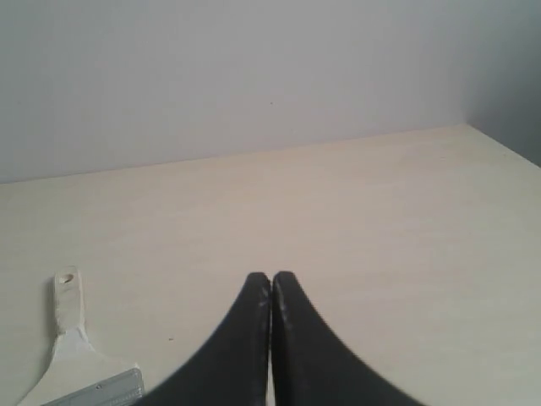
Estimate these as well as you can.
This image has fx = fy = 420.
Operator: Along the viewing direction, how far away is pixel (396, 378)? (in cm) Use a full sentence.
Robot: The range from the camera to pixel (396, 378) is 31.1 centimetres.
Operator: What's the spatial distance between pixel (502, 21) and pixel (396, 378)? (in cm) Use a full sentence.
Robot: The straight-line distance between pixel (502, 21) and pixel (396, 378) is 57.7 centimetres.
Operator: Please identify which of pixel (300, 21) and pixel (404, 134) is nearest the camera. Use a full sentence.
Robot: Comparing pixel (300, 21) and pixel (404, 134), the smaller distance from the camera belongs to pixel (300, 21).
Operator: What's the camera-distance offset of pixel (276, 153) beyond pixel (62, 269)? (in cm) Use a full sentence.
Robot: Along the optical axis, pixel (276, 153) is offset behind pixel (62, 269) by 22.8 centimetres.
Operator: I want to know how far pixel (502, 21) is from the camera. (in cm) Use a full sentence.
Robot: The camera sees pixel (502, 21) at a depth of 64.2 centimetres.
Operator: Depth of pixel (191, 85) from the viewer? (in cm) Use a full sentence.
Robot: From where the picture was taken, pixel (191, 85) is about 61.7 centimetres away.
